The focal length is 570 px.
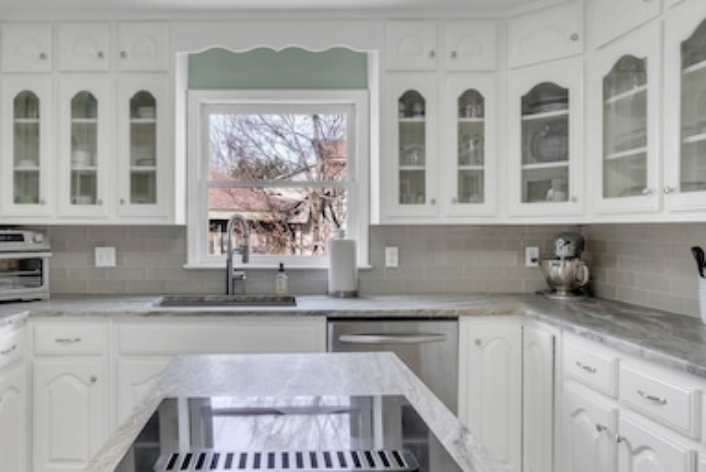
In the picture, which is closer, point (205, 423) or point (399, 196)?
point (205, 423)

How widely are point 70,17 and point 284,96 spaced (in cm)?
122

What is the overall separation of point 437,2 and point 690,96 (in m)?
1.25

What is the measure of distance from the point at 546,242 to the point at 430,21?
1405 millimetres

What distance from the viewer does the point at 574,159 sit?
2.95 m

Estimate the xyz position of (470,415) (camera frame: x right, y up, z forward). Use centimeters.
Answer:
(54, -84, 279)

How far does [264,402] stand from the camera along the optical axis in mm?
1273

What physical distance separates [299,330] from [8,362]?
131cm

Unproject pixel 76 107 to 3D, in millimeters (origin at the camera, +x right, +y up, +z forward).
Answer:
(-1475, 683, 2878)

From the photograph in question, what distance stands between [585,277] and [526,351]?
0.66 m

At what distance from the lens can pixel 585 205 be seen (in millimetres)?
2915

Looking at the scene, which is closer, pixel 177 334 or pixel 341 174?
pixel 177 334

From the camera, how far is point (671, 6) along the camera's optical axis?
234 centimetres

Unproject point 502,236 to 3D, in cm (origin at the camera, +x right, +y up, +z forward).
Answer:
(83, 0, 343)

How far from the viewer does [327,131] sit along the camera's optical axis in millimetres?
3376

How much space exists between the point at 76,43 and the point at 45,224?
969 mm

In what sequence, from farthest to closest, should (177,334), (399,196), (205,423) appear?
(399,196), (177,334), (205,423)

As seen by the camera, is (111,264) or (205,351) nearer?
(205,351)

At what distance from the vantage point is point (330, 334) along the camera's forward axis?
271cm

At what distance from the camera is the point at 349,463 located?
0.98 m

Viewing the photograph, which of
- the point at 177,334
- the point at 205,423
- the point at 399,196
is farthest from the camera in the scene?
the point at 399,196

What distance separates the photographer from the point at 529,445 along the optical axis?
2743mm

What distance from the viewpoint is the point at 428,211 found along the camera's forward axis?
10.2 ft
